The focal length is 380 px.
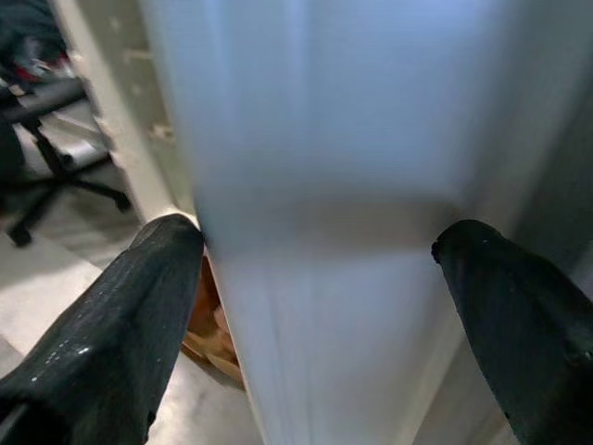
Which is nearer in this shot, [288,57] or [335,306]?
[288,57]

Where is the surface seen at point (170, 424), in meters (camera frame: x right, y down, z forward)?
(-0.276, 0.452, 0.820)

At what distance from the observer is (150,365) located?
0.065 m

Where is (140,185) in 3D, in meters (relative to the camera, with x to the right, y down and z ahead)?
(-0.363, -0.076, 0.869)

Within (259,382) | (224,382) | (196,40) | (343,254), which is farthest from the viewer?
(224,382)

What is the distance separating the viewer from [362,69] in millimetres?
73

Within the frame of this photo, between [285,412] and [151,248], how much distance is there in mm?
154

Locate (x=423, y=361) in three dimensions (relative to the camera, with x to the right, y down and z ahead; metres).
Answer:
(0.047, 0.053, 0.138)

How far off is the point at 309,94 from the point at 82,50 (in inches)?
30.11

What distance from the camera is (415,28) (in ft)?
0.226

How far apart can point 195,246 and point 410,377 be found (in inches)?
4.30

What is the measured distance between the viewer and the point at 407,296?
112 mm

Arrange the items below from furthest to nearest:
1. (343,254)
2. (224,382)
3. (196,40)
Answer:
(224,382) → (343,254) → (196,40)

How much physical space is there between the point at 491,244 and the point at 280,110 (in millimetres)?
54

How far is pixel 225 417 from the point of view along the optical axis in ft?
2.703

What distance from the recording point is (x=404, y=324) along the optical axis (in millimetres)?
121

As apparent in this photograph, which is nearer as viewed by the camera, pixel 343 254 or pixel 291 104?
pixel 291 104

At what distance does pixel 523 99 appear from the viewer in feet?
0.263

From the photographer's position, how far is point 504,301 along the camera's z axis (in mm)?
73

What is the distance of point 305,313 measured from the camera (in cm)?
12.6

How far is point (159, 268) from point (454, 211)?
7.1 cm

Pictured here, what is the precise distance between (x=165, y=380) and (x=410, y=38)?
0.081 meters

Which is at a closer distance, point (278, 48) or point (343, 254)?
point (278, 48)
